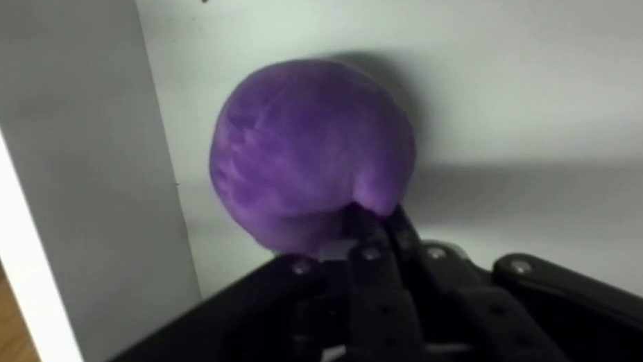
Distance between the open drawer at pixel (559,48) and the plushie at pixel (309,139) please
It's about 10.4 cm.
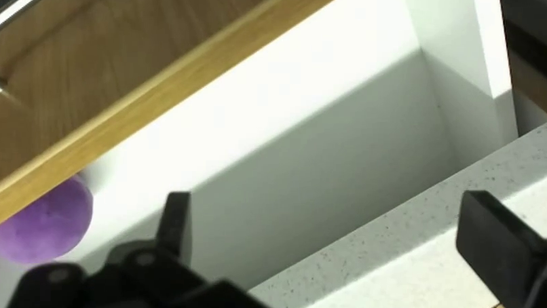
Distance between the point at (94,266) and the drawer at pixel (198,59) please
It's about 33.3 cm.
